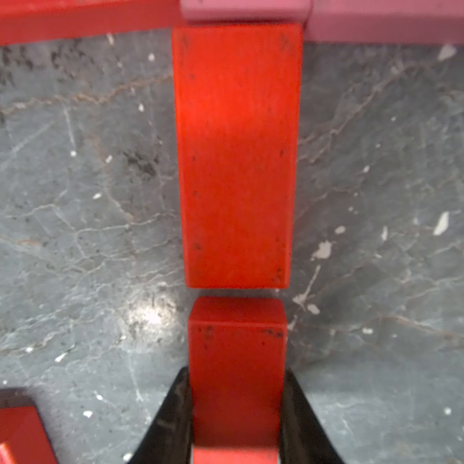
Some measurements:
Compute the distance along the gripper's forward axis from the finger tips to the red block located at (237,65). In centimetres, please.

0.7

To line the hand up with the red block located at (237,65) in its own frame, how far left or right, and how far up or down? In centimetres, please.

left: 0.1, then up: 9.3

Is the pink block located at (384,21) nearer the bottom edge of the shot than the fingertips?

No.

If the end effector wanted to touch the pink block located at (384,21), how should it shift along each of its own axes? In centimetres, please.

right: 3.3, then up: 10.2, then forward: 1.2

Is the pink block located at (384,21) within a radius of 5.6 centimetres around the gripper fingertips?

No.

